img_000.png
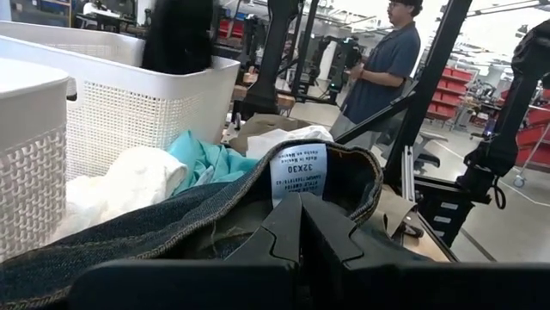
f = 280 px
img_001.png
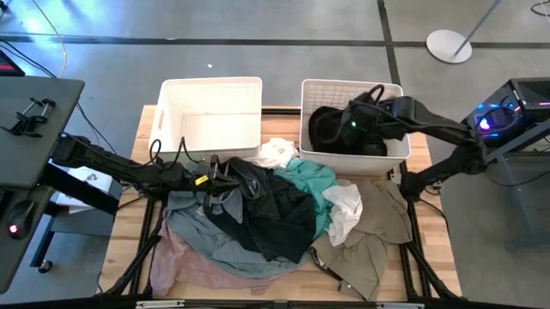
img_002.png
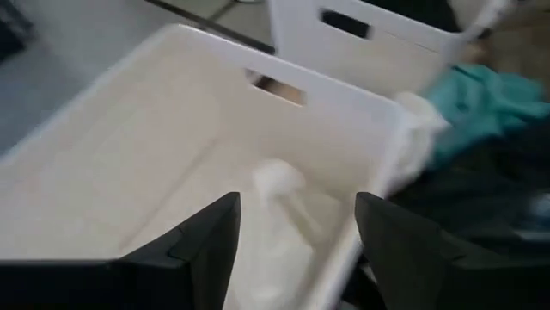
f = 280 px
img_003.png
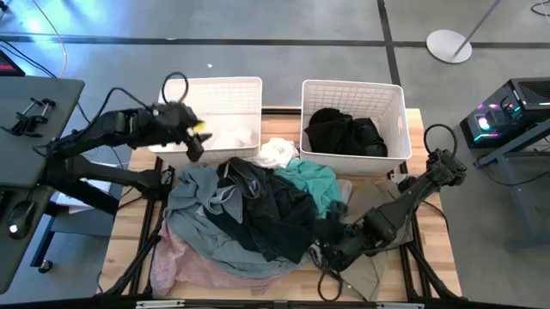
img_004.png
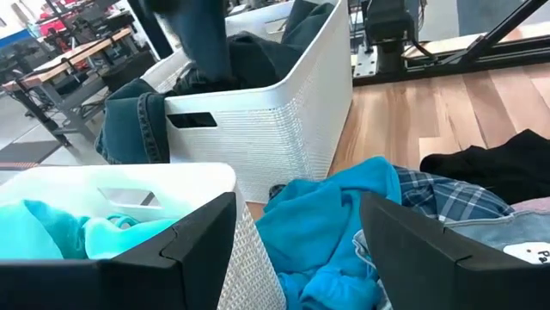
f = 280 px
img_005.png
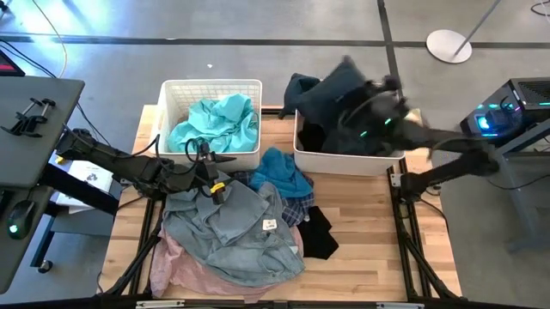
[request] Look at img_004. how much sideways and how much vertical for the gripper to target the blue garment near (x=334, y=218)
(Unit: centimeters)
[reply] Depth aside, aligning with the blue garment near (x=334, y=218) needs a move of 5.8 cm to the right and 12.7 cm down.
